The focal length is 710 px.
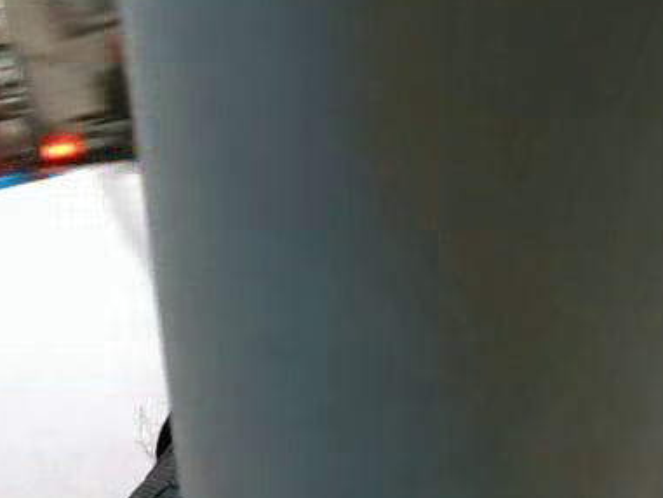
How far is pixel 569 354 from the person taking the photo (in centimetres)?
4.4

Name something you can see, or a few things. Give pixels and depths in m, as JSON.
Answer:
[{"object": "leg", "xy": [465, 314], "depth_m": 0.044}]

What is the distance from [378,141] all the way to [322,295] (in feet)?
0.035

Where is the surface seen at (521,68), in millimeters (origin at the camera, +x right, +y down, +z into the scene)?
(11, -10, 40)

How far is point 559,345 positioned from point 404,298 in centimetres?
1.0

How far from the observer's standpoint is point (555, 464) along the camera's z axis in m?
0.047

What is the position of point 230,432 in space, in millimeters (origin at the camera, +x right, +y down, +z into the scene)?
(-8, 14, 53)

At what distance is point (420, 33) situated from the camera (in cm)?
4.0

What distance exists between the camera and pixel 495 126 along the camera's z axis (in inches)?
1.61

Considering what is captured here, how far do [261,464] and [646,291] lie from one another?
3.0 cm

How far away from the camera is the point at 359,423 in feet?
0.158

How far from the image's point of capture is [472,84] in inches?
1.59

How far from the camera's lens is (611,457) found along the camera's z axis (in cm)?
4.7

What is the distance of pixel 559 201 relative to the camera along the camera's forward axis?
1.64 inches
